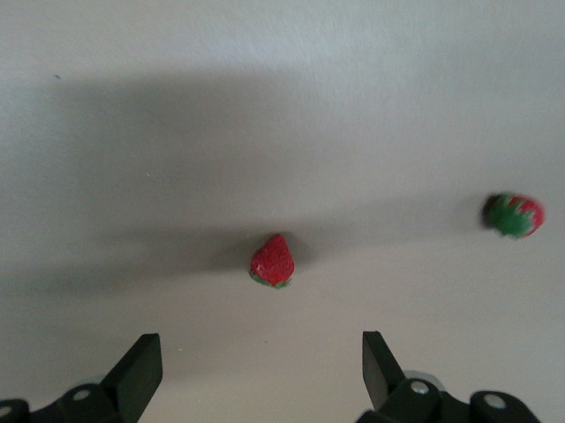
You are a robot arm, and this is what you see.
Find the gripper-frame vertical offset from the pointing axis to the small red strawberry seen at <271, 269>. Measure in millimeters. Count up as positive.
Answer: 13
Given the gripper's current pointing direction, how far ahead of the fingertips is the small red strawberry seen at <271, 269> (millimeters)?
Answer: 73
